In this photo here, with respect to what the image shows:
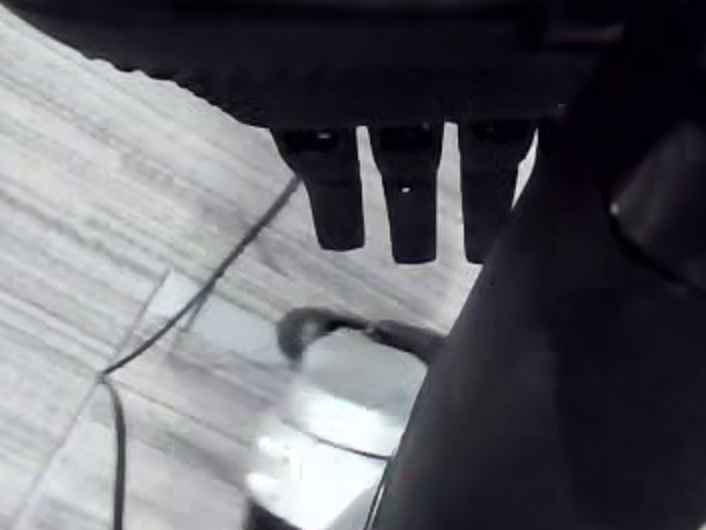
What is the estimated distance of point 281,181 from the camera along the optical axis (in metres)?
0.655

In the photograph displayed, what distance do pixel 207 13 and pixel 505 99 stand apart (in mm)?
35

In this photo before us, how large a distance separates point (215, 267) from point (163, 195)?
0.090m

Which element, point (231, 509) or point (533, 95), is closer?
point (533, 95)

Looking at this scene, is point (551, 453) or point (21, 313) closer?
point (551, 453)

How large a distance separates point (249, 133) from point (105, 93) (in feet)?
0.484

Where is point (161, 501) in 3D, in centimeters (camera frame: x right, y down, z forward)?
(-18.4, 23.3, 63.3)

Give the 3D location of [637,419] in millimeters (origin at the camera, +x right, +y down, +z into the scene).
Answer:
(28, 15, 56)

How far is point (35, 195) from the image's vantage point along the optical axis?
0.671 m

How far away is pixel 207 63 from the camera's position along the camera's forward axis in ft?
0.215

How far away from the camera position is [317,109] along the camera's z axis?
3.19 inches

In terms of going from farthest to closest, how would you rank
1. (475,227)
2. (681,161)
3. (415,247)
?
(415,247) → (475,227) → (681,161)

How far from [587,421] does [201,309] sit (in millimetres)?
615

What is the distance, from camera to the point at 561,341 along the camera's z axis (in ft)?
0.188

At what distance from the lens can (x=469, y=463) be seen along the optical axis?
0.232 feet

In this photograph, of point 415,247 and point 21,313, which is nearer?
point 415,247

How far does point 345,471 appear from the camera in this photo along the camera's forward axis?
0.936ft

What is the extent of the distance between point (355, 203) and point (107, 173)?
569mm

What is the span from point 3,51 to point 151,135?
0.166m

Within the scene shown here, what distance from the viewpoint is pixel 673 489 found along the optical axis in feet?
0.192

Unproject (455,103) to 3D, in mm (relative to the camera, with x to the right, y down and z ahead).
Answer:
(13, -21, 76)

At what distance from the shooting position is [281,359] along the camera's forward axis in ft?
2.090

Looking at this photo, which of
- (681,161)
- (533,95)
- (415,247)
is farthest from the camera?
(415,247)
